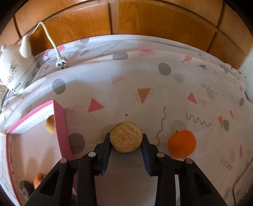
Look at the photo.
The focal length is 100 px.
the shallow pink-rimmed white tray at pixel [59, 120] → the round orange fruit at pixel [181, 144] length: 161 mm.
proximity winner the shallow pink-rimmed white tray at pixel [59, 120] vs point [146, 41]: The shallow pink-rimmed white tray at pixel [59, 120].
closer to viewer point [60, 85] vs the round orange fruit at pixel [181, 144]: The round orange fruit at pixel [181, 144].
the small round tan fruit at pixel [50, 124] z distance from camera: 105 mm.
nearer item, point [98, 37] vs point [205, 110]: Point [205, 110].
